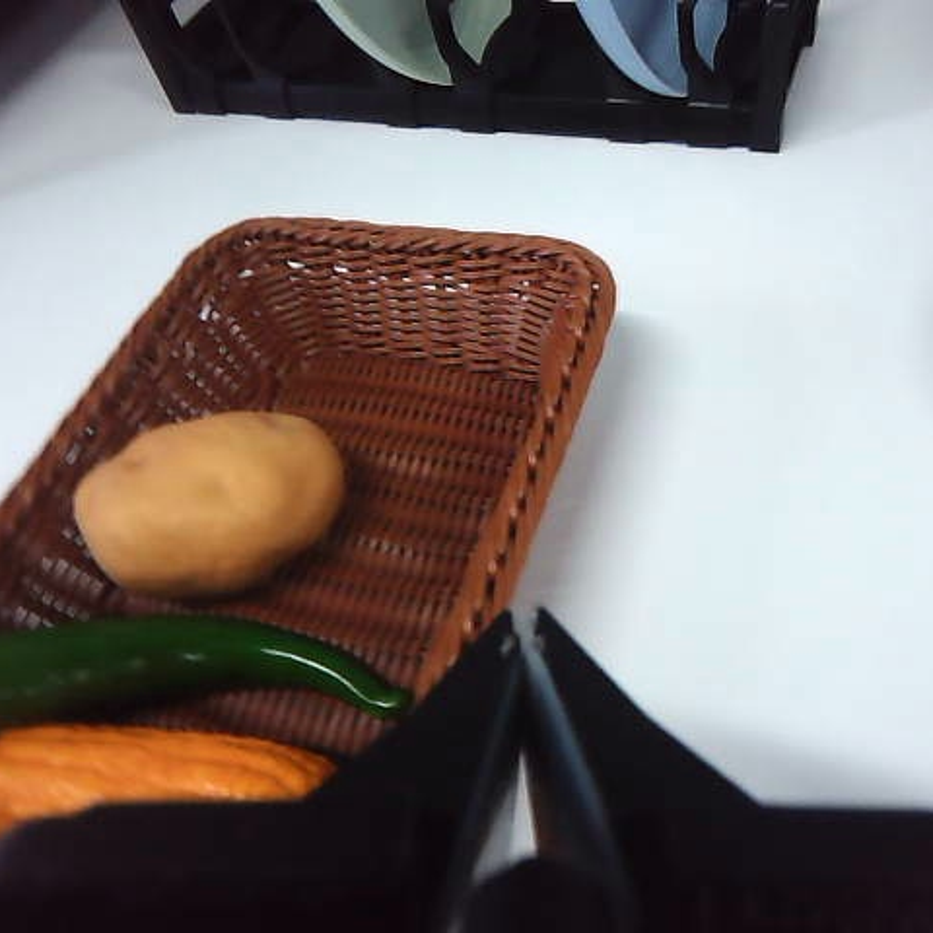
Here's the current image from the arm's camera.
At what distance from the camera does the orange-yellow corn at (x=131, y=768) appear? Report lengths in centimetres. Its depth is about 25.2 centimetres.
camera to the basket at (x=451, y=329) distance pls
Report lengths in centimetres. The depth is 38.8 centimetres.
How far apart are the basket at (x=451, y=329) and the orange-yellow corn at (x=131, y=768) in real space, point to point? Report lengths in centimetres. ~21.6 centimetres
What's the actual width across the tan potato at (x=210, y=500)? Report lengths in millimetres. Approximately 62 millimetres.
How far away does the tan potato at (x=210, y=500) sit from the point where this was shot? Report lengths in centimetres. It's 29.7 centimetres away.
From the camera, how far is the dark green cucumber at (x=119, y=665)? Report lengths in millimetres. It's roughly 284 millimetres from the lens.
